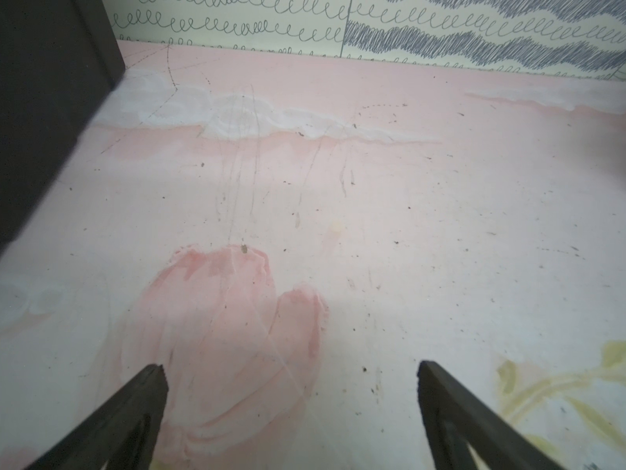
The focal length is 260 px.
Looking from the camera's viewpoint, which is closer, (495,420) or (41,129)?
(495,420)

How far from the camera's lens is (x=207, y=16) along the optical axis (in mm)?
332

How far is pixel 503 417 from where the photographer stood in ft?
0.48

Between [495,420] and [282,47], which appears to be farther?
[282,47]

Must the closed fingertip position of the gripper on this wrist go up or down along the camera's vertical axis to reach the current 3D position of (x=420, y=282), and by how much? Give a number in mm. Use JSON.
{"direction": "up", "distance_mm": 19}

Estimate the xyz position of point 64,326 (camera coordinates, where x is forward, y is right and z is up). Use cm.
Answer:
(13.4, -13.7, -4.7)

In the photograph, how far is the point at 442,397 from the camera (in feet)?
0.28

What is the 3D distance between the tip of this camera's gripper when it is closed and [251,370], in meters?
0.05

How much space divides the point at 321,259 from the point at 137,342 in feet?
0.38

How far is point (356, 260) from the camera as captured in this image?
184 mm

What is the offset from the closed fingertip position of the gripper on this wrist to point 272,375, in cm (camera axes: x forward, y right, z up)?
(4.3, -1.4, -2.0)

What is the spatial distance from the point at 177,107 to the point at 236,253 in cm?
17.3

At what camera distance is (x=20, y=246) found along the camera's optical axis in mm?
154

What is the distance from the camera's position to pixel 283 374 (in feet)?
0.46

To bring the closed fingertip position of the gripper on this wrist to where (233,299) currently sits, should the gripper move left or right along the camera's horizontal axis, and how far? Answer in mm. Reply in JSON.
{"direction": "left", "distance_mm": 40}

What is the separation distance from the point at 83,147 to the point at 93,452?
0.770 ft

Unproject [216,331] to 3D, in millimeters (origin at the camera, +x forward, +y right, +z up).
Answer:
(146, -55, -51)

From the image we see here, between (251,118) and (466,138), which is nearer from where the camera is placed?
(251,118)

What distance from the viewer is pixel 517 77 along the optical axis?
0.37 metres

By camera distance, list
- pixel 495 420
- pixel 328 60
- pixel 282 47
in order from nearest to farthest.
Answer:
pixel 495 420 < pixel 328 60 < pixel 282 47

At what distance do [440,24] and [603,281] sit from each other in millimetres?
336

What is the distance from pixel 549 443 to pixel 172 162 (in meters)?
0.29

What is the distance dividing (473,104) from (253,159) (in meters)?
0.27

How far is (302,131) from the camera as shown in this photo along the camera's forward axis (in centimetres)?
25.3

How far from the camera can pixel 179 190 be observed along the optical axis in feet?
0.64

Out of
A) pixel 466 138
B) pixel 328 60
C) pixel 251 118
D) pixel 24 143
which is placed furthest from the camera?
pixel 328 60

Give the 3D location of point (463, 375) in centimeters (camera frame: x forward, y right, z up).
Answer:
(15.4, 8.1, -7.2)
